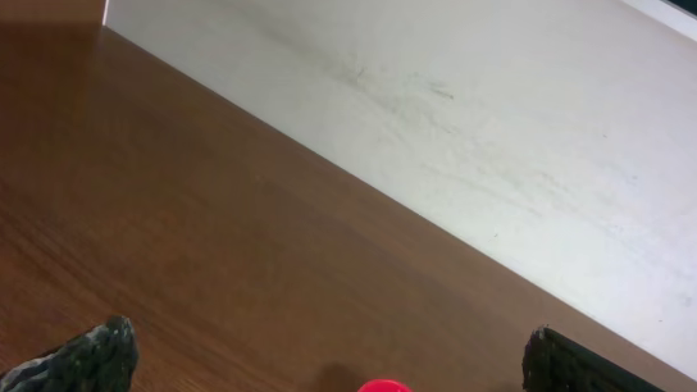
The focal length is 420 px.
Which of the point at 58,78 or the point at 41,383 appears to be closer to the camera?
the point at 41,383

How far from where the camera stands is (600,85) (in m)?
0.529

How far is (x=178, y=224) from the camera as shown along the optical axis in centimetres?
36.1

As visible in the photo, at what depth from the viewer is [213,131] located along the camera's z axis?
53.1 centimetres

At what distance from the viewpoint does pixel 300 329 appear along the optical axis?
331 millimetres

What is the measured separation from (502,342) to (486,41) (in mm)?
370

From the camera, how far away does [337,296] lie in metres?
0.387

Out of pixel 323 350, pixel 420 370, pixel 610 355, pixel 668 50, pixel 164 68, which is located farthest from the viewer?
pixel 164 68

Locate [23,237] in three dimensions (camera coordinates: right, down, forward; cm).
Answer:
(-22.2, 2.8, 27.6)

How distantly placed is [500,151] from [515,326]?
234mm

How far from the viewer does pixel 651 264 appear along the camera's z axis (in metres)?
0.591

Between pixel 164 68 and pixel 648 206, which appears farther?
pixel 164 68

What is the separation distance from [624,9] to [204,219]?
0.532 m

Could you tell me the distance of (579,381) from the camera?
0.076 metres

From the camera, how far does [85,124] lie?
0.411 metres

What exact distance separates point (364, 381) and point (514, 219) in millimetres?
389

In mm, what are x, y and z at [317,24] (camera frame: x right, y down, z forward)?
(-44, -239, 581)

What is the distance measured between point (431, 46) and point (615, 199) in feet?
1.070

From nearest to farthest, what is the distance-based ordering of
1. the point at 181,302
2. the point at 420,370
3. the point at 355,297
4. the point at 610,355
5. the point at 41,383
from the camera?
1. the point at 41,383
2. the point at 181,302
3. the point at 420,370
4. the point at 355,297
5. the point at 610,355

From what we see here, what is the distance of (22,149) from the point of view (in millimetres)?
341

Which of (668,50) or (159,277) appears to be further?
(668,50)

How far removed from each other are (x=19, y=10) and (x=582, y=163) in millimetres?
755

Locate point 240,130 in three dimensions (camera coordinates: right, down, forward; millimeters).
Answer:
(-150, -91, 573)
